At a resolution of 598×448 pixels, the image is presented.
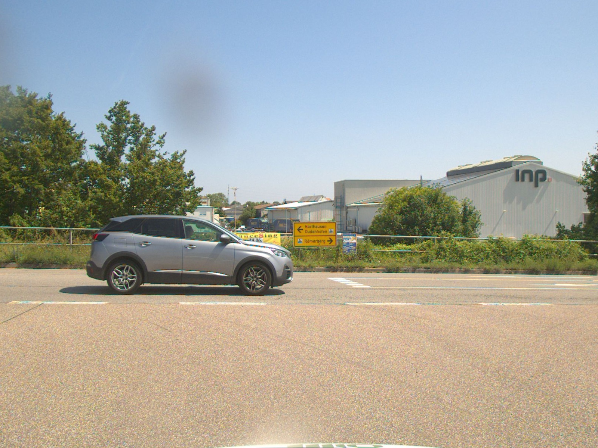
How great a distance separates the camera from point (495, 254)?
26290mm

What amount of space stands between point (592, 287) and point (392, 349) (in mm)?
11610

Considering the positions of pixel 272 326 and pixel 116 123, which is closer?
pixel 272 326

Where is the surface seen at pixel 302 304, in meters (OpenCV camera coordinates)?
(0.06, 1.45, 11.39)

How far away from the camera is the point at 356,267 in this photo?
73.2ft

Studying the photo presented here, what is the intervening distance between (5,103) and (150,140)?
21.8 ft

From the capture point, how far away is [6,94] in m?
27.0

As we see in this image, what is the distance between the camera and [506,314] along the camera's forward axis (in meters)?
10.6

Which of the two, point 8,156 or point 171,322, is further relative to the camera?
point 8,156

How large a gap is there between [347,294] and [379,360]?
6644 mm

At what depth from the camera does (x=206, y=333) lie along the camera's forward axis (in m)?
8.26

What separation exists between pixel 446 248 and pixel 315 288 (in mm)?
12515

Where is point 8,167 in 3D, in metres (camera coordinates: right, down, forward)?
(-12.14, -2.26, 25.31)

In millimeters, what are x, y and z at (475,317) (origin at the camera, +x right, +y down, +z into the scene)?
(3018, 1523, 10322)

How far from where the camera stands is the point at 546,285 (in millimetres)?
16982

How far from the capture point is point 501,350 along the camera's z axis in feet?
24.6

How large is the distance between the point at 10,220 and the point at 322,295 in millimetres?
17321

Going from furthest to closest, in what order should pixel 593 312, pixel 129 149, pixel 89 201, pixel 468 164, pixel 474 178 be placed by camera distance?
1. pixel 468 164
2. pixel 474 178
3. pixel 129 149
4. pixel 89 201
5. pixel 593 312

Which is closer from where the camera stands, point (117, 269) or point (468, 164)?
point (117, 269)

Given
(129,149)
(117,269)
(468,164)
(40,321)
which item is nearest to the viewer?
(40,321)

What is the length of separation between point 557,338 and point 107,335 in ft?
20.0

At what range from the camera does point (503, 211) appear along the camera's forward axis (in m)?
61.7

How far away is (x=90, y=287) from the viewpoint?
40.2 feet
